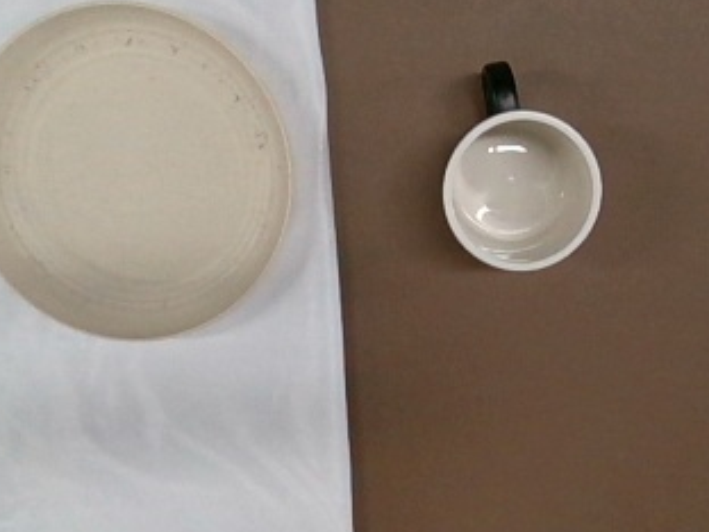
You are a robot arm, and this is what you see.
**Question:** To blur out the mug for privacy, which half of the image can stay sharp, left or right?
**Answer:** left

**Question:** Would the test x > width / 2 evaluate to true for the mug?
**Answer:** yes

